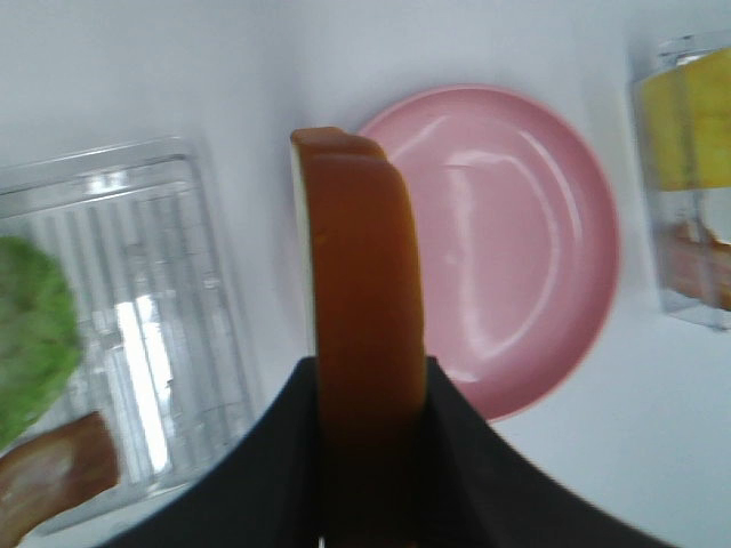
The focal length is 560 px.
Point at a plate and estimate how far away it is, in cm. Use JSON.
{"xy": [514, 204], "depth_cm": 38.2}
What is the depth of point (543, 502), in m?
0.07
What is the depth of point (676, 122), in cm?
37.3
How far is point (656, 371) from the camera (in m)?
0.42
